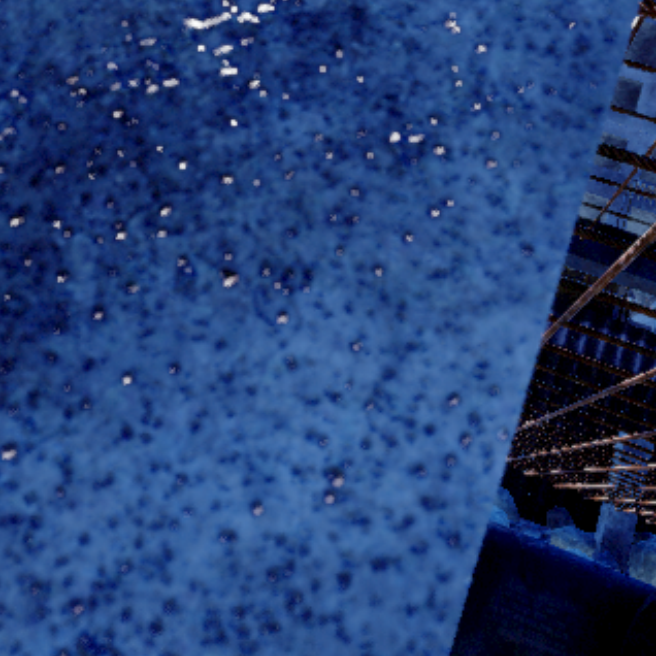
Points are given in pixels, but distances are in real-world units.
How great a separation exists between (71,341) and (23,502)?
0.09 meters

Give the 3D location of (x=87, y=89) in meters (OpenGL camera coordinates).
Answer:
(-0.17, 0.17, -0.45)

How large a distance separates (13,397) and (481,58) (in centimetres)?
36

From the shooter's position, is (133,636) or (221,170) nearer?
(133,636)

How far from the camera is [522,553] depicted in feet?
10.2

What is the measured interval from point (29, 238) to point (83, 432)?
0.13m

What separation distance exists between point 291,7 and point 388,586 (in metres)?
0.38

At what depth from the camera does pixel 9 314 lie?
0.42 meters

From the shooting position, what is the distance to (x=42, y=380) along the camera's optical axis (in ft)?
1.34

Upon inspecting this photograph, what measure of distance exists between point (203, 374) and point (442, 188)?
19 centimetres

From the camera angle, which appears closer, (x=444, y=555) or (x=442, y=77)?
(x=444, y=555)

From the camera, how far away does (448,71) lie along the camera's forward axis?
16.9 inches

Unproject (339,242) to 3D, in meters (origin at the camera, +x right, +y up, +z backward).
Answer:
(0.01, 0.06, -0.41)

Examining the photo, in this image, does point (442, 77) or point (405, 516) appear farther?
point (442, 77)

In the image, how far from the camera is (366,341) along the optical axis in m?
0.40

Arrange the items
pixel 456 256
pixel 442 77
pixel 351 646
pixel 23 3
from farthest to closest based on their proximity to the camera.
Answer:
pixel 23 3
pixel 442 77
pixel 456 256
pixel 351 646

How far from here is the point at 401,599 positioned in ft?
1.20

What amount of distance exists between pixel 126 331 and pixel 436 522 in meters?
0.21

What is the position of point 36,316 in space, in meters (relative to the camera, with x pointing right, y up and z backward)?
(-0.18, 0.01, -0.42)

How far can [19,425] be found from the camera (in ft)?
1.33

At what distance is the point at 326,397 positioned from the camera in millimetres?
391

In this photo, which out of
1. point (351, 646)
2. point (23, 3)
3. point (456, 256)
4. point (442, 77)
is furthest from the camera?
point (23, 3)

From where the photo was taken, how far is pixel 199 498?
1.27 feet
